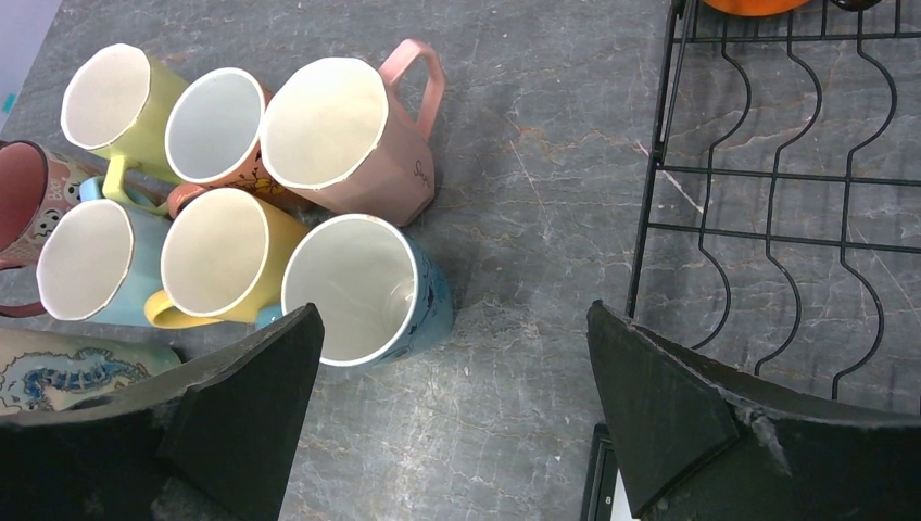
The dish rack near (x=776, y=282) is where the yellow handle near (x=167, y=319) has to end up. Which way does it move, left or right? right
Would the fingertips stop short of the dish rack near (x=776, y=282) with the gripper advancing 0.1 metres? no
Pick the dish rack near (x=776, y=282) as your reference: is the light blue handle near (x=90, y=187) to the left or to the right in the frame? left
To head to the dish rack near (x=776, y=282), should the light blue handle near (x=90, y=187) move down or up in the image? down
